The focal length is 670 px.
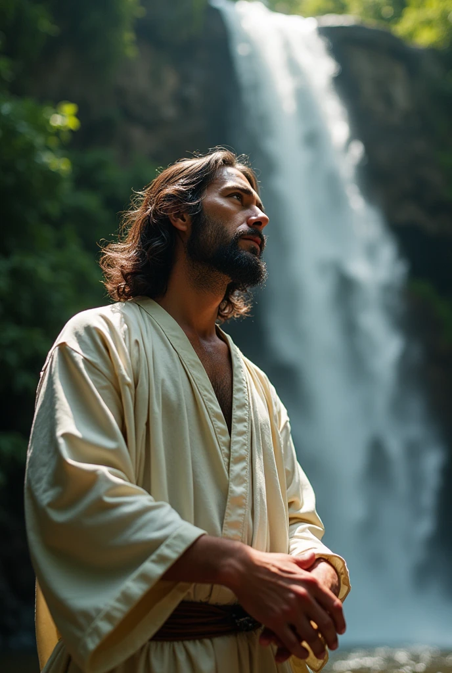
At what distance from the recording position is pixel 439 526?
12438mm

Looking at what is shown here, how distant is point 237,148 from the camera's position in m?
15.5

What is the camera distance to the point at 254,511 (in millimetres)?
1833

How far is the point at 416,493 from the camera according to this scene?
12.5m

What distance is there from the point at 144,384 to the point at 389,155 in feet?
50.1

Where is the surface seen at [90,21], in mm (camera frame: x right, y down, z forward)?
(-2600, -6037, 12766)

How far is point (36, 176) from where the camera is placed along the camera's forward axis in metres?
7.94

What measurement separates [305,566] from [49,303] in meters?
7.04

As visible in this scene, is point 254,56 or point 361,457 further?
point 254,56

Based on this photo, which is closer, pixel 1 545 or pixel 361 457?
pixel 1 545

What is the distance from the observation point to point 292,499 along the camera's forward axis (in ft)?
6.88

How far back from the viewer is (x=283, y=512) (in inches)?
76.8

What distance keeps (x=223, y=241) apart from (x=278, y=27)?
54.9 feet

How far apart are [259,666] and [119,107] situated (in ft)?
45.8

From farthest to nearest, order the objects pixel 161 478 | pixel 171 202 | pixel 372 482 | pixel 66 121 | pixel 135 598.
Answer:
pixel 372 482 > pixel 66 121 > pixel 171 202 > pixel 161 478 > pixel 135 598

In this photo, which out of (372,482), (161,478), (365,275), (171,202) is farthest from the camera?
(365,275)

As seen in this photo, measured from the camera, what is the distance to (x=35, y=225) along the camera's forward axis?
8.77 meters

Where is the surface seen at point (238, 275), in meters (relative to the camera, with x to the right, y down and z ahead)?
(0.04, -0.20, 2.15)

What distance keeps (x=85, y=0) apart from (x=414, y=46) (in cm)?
874

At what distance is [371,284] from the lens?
1441 centimetres

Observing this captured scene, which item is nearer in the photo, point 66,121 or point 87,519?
point 87,519

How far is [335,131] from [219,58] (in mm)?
3270

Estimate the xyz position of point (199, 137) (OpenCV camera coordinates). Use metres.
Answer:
(-0.59, -4.43, 14.84)
